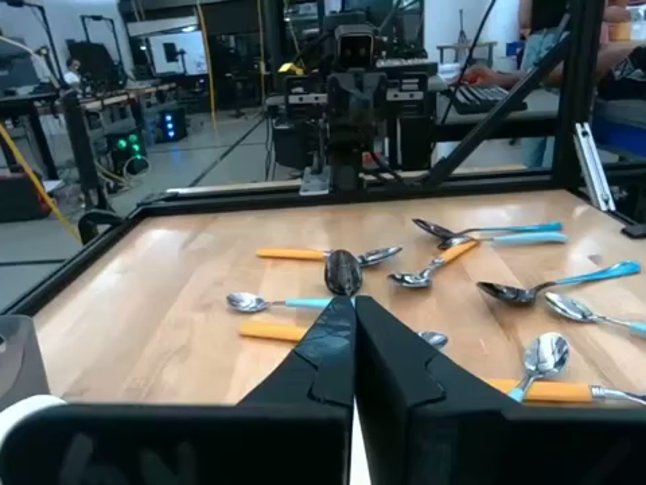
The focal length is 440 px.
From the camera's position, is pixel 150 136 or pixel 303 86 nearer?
pixel 303 86

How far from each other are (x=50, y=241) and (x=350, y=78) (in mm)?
3145

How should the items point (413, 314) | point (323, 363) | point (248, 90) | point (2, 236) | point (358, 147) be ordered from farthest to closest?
point (248, 90) > point (2, 236) > point (358, 147) > point (413, 314) > point (323, 363)

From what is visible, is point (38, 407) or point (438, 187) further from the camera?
point (438, 187)

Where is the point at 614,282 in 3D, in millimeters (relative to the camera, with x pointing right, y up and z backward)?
(299, -41, -452)

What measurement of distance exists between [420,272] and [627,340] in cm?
20.0

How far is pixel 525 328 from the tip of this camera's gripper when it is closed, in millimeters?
333

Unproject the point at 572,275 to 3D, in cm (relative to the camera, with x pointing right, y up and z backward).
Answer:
(26.6, -3.5, -47.0)

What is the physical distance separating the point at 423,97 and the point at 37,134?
13.721 feet

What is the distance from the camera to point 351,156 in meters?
0.744

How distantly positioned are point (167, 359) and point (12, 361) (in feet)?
0.400

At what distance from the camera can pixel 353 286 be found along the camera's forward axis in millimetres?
466

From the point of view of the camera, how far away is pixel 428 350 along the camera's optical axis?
0.250ft

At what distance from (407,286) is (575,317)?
0.152 metres

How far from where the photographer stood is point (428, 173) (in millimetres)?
771

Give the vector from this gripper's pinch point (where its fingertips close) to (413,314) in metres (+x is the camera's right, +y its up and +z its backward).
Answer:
(0.081, -0.049, -0.314)

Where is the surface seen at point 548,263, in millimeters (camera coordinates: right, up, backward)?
(256, -24, -499)

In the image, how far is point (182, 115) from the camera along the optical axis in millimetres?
4472

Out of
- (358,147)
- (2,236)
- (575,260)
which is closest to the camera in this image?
(575,260)

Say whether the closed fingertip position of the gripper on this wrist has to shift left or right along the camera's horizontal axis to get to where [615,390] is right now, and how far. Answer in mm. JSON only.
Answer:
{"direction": "right", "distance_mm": 202}

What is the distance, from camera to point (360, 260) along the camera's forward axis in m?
0.527

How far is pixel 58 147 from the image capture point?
4.202 metres

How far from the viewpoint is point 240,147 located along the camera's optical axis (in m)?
4.091

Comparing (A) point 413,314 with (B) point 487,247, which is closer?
(A) point 413,314

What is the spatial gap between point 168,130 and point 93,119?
802 mm

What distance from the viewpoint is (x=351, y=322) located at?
8.9 centimetres

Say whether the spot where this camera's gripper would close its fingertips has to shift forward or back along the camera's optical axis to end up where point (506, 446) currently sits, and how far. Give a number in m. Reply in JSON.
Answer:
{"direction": "back", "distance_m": 0.070}
